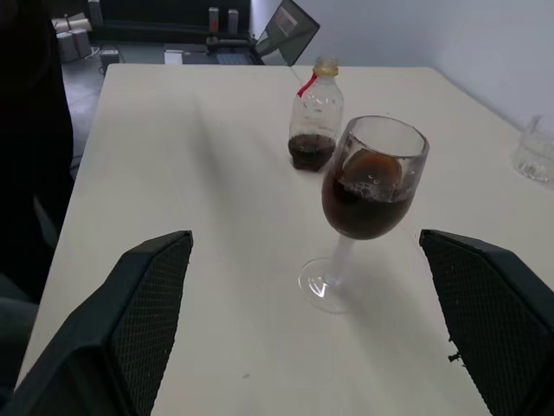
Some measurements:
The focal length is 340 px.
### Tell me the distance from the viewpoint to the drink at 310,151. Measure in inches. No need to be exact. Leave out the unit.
18

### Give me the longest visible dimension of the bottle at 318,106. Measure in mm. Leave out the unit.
149

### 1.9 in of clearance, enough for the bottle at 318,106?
no

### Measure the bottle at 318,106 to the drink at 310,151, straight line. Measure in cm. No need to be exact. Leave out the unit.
6

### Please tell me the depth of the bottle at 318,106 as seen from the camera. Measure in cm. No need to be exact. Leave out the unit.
44

